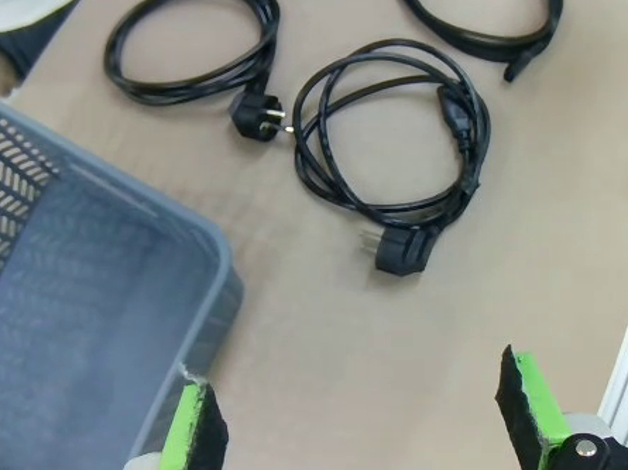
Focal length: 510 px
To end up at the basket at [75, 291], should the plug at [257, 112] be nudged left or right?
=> Left
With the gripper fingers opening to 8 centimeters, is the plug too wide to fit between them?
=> No
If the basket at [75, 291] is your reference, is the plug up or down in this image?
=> Up
